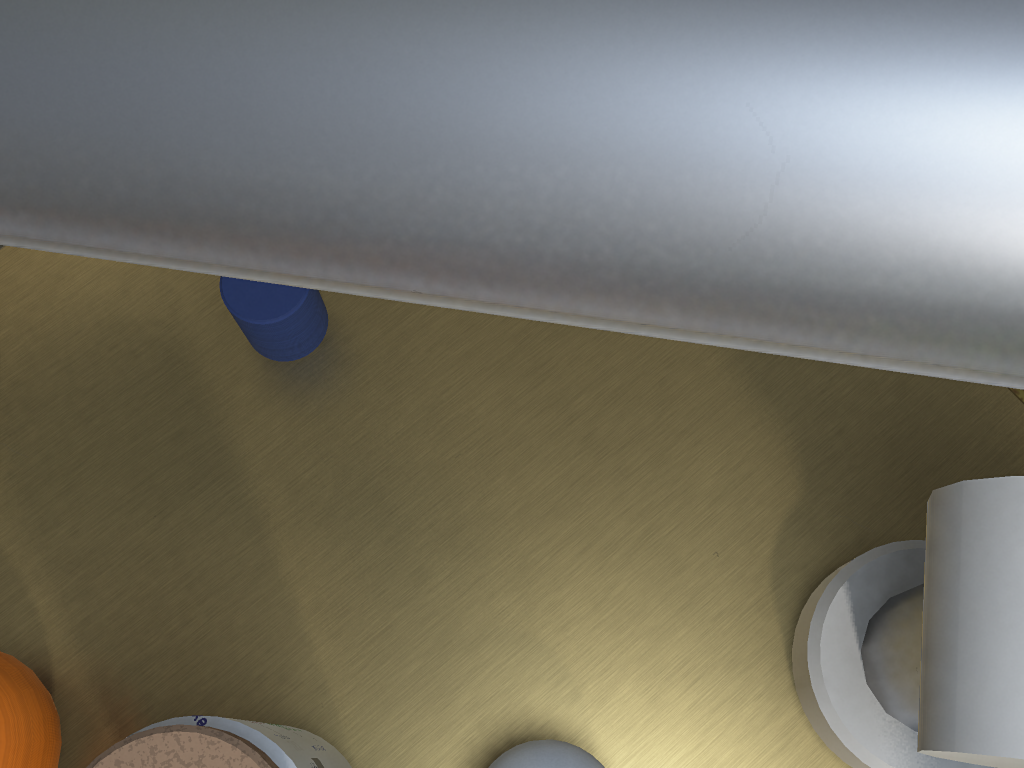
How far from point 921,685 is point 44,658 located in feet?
1.140

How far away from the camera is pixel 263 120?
4.93 inches

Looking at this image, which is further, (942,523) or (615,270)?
(942,523)

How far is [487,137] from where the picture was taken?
0.119 m

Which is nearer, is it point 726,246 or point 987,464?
point 726,246

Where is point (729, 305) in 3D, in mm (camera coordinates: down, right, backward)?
(-8, 23, -125)

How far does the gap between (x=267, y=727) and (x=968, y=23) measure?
345 millimetres

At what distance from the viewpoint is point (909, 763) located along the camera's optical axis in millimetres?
440

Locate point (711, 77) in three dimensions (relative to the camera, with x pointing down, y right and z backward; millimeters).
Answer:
(-29, 19, -112)

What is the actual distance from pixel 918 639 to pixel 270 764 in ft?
0.698

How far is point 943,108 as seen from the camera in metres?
0.107

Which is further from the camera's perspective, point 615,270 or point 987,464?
point 987,464

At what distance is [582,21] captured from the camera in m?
0.115

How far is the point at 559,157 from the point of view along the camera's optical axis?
118 mm

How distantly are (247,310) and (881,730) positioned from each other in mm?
300

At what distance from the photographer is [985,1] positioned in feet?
0.350

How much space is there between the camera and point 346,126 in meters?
0.123
